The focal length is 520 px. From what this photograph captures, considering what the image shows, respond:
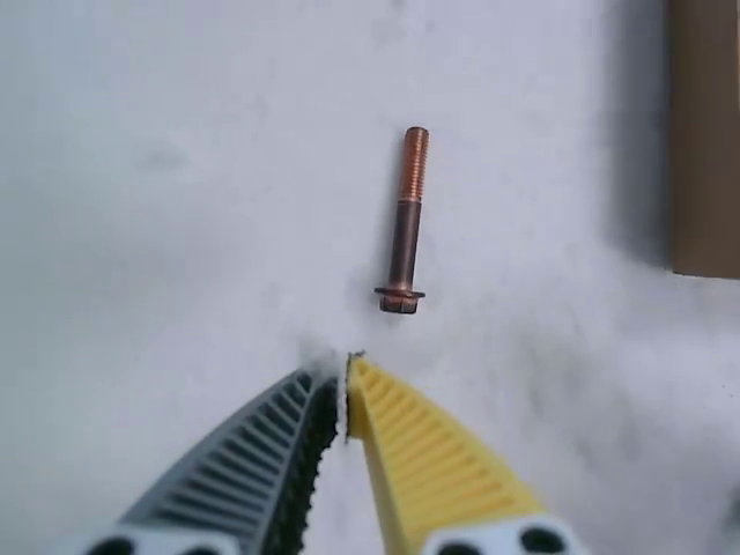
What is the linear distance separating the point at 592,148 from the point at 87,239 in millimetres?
214

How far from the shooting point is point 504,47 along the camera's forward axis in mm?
218

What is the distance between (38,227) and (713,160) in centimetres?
26.9

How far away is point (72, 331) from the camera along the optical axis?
219 mm

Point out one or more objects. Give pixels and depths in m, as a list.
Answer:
- copper-coloured bolt (405, 226): 0.209 m

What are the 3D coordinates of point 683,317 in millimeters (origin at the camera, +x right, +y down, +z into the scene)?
(133, 17, 222)

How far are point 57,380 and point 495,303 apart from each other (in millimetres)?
187

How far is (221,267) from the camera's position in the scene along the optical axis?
0.219 meters

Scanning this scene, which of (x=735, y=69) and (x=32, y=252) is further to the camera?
(x=32, y=252)

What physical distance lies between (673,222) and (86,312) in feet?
0.819

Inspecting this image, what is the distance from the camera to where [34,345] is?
0.219 metres

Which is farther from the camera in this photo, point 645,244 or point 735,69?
point 645,244

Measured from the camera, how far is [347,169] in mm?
219

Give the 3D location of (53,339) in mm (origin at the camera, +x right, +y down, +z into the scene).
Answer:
(-133, 26, 219)

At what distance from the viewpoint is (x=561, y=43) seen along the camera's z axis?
0.715ft

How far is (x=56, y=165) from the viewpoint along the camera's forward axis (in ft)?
0.712

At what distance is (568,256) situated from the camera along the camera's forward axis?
22.1 cm
